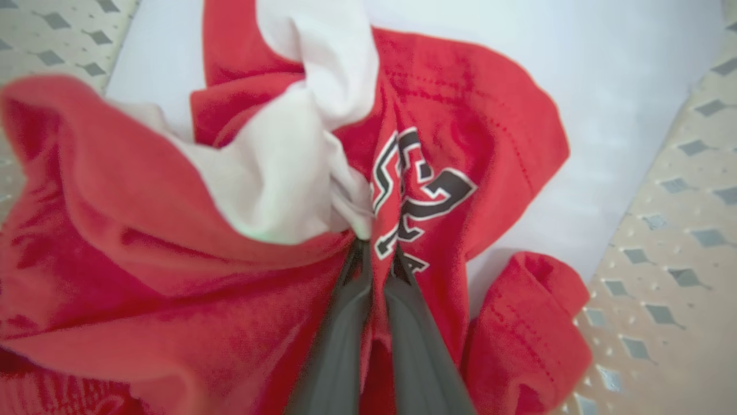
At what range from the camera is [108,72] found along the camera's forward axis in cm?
11.4

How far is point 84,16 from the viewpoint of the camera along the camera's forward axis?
9.7 centimetres

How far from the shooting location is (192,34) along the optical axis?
0.367 ft

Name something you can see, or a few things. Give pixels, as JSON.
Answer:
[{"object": "red clothing", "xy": [477, 144]}]

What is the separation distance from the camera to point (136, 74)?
118mm

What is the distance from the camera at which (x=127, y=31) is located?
0.114 m

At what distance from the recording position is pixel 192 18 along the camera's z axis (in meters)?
0.110

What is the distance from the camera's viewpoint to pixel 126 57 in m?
0.116
